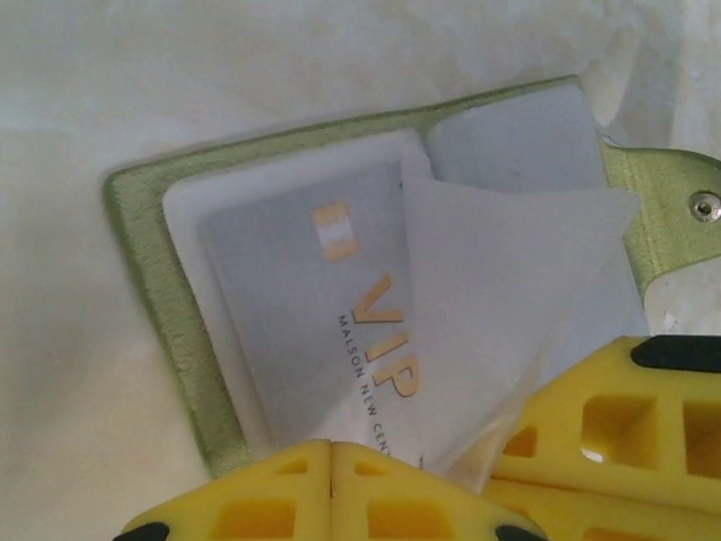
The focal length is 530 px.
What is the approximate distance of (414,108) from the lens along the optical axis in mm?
138

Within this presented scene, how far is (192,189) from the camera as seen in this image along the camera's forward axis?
0.098 m

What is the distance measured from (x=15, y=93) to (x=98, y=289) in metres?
0.035

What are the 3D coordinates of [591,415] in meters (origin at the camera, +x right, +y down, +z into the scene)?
(0.037, 0.023, 0.087)

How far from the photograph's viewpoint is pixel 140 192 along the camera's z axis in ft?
0.309

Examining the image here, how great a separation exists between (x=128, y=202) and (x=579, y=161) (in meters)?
0.133

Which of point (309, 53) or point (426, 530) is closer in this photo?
point (426, 530)

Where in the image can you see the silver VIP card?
(308, 286)

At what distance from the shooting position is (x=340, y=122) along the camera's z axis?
122mm

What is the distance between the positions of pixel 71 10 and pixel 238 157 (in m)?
0.039

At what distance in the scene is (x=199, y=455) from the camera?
0.316 feet

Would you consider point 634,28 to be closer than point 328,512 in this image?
No

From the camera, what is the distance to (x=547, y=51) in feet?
0.577

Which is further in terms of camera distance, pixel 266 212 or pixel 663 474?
pixel 266 212

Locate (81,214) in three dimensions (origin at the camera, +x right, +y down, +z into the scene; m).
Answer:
(-0.048, -0.010, 0.088)

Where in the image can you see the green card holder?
(646, 204)

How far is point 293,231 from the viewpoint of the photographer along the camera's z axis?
105 mm

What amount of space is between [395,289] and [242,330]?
3.6 cm

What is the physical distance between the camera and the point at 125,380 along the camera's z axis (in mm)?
90
